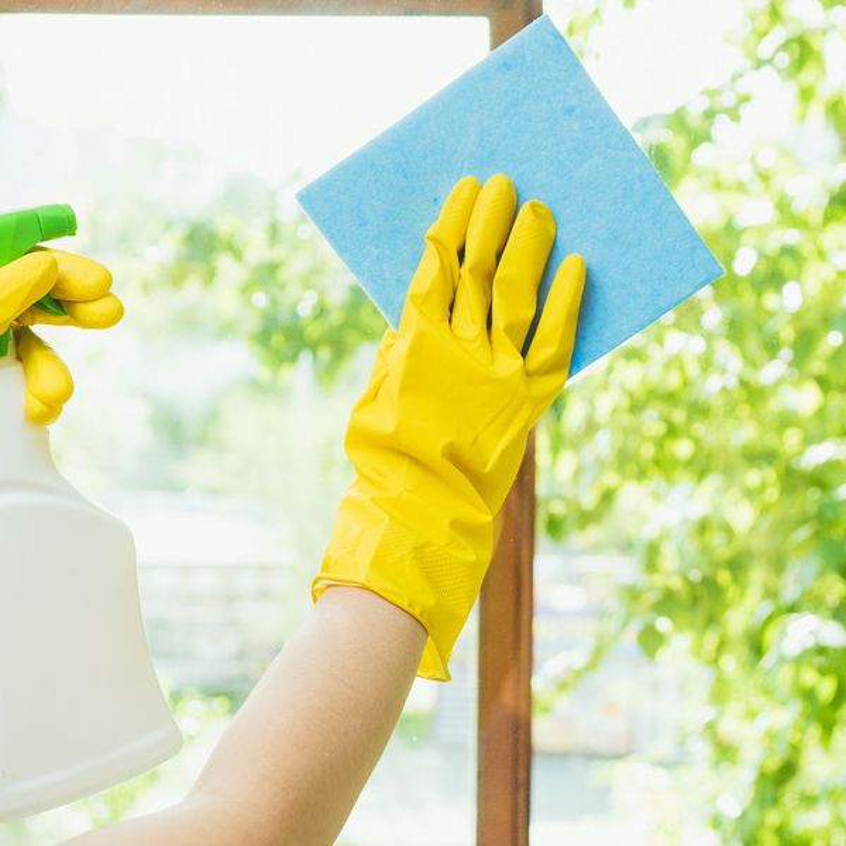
Estimate the blue cleaning cloth at (543,165)'s real width, not how big it looks in the image. Tell me briefly.
My estimate is 6.9 in.

how far away is the blue cleaning cloth at (543,165) from the camera in this shot
Tell me briefly.
35.0 in or so.

